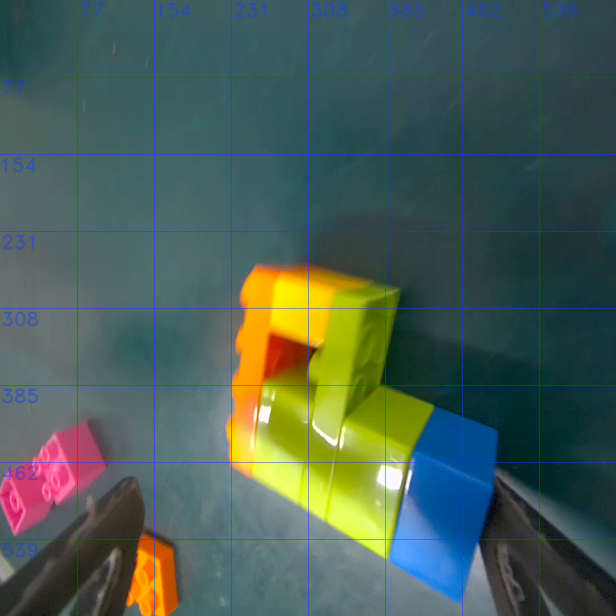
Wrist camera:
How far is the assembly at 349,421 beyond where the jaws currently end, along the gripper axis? About 0.3 inches along the axis.
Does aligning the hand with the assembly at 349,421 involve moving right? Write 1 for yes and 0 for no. 1
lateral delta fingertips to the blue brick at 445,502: About 1.3 inches to the right, I think.
